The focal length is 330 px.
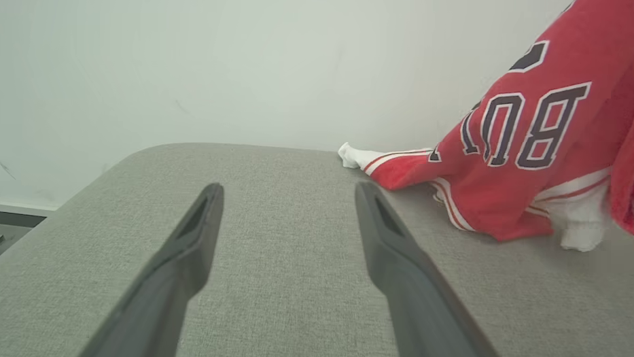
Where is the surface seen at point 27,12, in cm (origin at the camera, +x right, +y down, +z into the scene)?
(-55.4, -32.1, 56.3)

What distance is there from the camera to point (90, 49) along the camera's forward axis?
0.595 m

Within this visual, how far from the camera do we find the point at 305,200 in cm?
36.1

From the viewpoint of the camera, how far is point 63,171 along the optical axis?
697 millimetres

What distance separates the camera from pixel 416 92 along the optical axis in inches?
25.23

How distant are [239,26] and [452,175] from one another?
1.503 ft

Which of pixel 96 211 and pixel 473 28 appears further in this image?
pixel 473 28

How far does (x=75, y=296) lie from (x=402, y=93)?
59.4cm

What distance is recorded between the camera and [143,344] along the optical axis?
0.057 meters

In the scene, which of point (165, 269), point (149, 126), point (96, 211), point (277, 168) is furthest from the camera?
point (149, 126)

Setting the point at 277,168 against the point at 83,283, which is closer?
the point at 83,283

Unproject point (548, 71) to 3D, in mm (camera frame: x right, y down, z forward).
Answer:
(165, -76, 246)

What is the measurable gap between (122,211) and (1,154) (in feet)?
2.087

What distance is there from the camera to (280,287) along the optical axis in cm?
25.5

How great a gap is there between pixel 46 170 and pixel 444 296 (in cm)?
90.6

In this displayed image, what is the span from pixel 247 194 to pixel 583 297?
0.318m

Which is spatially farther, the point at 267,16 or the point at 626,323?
the point at 267,16

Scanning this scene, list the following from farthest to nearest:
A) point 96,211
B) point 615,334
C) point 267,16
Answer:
point 267,16, point 96,211, point 615,334

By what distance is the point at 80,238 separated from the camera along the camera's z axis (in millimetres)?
291

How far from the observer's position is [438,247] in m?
0.309

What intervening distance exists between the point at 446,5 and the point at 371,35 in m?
0.133

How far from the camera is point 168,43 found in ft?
1.955

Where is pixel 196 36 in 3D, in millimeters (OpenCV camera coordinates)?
(-223, -264, 592)
